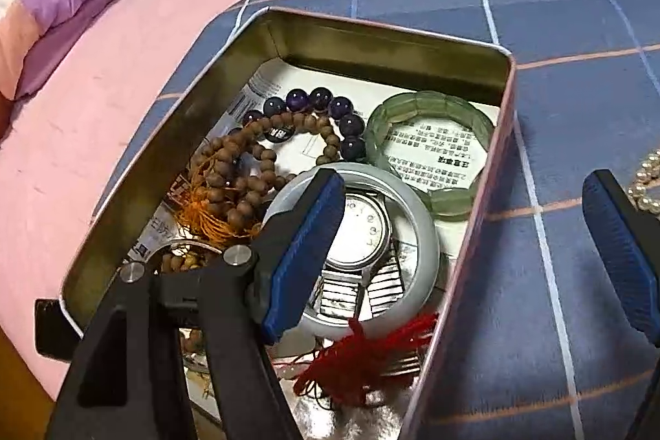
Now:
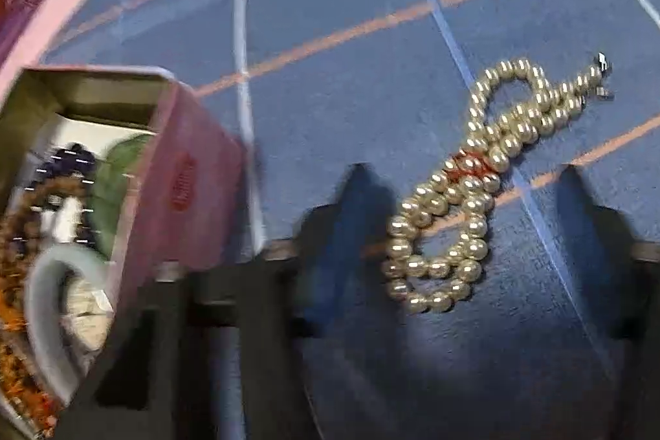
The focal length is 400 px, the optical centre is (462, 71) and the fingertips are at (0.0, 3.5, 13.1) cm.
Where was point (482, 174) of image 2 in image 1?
out of view
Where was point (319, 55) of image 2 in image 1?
[563, 65]
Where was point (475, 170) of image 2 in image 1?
out of view
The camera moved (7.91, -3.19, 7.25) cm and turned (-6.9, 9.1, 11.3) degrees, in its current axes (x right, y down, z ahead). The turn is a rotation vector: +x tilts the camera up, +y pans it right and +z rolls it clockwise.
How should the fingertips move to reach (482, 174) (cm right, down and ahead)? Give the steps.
Same point in image 1: out of view, so can't triangulate
Estimated depth ≈ 12.5 cm
Right of the camera = (x − centre x) × depth ÷ focal length = (482 − 462) × 12.5 ÷ 400 = 0.6 cm
Down from the camera = (y − centre y) × depth ÷ focal length = (174 − 71) × 12.5 ÷ 400 = 3.2 cm
From the fingertips = (right, down, depth) − fingertips = (0.6, 3.2, 12.5) − (0.0, 3.5, 13.1) = (0.6, -0.3, -0.6) cm
Would closing now pinch that exact spot? yes
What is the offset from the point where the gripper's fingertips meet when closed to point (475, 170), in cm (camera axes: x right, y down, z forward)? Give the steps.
Same point in image 1: out of view, so can't triangulate
Estimated depth ≈ 12.4 cm
Right of the camera = (x − centre x) × depth ÷ focal length = (475 − 462) × 12.4 ÷ 400 = 0.4 cm
Down from the camera = (y − centre y) × depth ÷ focal length = (170 − 71) × 12.4 ÷ 400 = 3.1 cm
From the fingertips = (right, down, depth) − fingertips = (0.4, 3.1, 12.4) − (0.0, 3.5, 13.1) = (0.4, -0.4, -0.7) cm
Would closing now pinch that exact spot? yes
